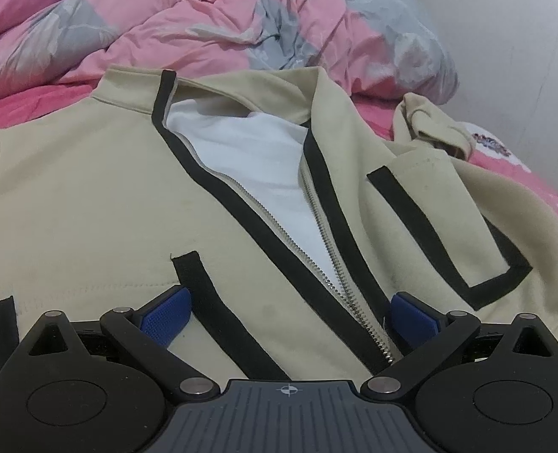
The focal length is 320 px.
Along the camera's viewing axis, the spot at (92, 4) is 336mm out.
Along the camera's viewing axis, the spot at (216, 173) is 234mm out.
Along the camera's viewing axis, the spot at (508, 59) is 953mm out.
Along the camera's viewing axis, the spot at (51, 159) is 200mm out.
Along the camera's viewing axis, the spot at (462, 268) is 165mm out.
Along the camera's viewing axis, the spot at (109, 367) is 64mm out.
